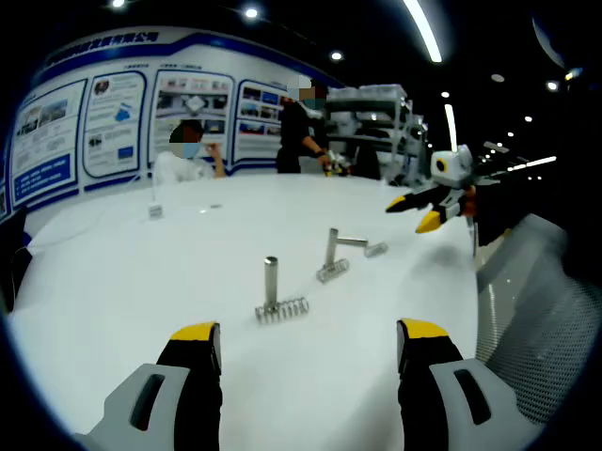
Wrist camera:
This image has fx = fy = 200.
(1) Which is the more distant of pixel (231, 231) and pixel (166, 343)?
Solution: pixel (231, 231)
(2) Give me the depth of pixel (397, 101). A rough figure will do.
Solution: ~70 inches
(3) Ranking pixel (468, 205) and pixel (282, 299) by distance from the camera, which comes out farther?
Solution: pixel (468, 205)
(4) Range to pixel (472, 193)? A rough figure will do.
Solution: ~11 inches
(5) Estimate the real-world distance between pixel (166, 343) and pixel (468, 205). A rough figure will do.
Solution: ~19 inches
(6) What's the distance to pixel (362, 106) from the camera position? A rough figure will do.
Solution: ~93 inches
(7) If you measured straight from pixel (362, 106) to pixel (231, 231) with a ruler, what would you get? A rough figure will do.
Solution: ~112 inches
